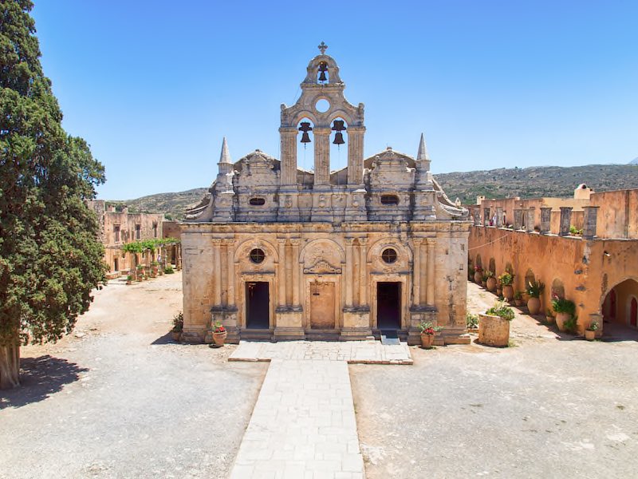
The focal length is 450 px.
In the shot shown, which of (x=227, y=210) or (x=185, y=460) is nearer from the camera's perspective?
(x=185, y=460)

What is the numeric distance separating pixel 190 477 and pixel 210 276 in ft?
33.7

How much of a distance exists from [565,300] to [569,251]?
2.26 m

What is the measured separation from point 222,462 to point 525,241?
70.4ft

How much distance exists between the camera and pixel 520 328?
2162cm

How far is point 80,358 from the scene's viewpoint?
1760 cm

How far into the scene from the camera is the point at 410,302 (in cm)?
1927

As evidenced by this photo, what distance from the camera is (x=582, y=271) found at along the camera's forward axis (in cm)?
1987

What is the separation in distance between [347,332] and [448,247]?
550cm

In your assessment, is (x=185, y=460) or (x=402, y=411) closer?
(x=185, y=460)

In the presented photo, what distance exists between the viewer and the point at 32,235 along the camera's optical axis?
44.0 ft

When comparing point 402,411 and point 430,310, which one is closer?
point 402,411

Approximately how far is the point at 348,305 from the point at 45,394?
11.3 metres

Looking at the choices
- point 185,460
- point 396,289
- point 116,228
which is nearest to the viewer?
point 185,460

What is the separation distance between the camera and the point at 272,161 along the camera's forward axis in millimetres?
19656

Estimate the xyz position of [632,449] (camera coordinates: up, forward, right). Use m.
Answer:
(-5.09, 11.22, 7.60)

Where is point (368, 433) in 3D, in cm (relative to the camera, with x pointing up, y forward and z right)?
(-508, 1198, 128)

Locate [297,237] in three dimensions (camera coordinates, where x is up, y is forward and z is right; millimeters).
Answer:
(87, 19138, -930)

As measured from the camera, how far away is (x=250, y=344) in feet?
61.2

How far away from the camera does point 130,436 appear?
11.7 meters

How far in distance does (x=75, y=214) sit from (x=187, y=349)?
704 centimetres

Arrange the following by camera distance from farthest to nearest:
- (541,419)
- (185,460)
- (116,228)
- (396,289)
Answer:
1. (116,228)
2. (396,289)
3. (541,419)
4. (185,460)

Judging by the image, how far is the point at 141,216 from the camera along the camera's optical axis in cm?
4442
